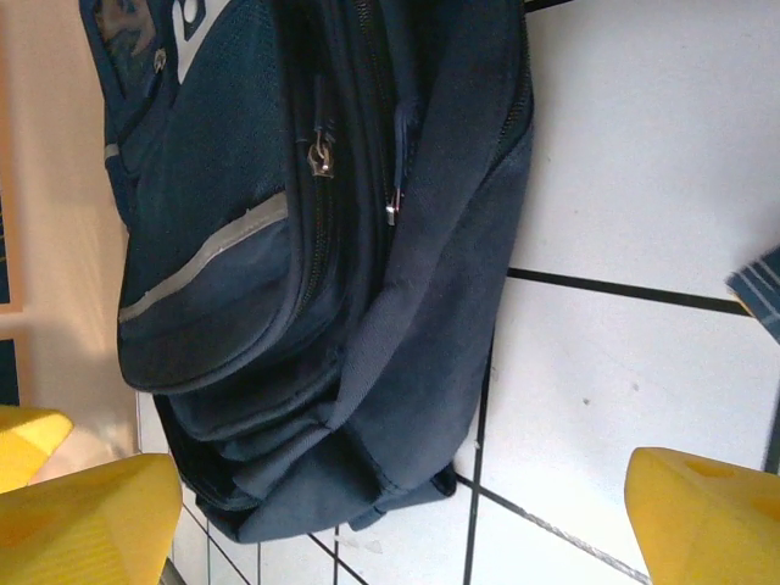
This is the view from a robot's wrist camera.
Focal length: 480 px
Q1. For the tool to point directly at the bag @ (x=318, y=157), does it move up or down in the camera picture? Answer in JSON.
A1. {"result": "up"}

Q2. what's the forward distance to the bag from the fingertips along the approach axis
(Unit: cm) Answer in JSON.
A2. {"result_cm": 10.2}

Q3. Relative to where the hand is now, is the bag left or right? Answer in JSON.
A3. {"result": "left"}

